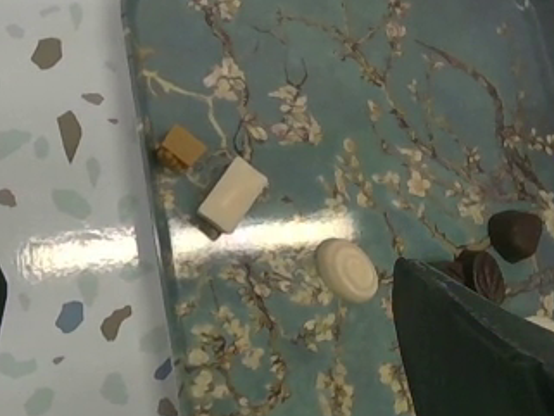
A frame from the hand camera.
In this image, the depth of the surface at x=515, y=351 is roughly 9.4 cm.
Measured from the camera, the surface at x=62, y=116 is 33.4 cm away.
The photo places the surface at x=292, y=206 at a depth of 37.0 cm.
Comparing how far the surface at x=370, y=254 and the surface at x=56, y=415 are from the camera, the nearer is the surface at x=56, y=415.
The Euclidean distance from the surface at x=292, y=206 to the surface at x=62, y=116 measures 13.0 cm.
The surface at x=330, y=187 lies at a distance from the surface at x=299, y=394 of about 11.2 cm.
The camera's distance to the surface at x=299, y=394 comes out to 35.3 cm.
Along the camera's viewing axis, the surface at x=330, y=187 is 38.1 cm out.
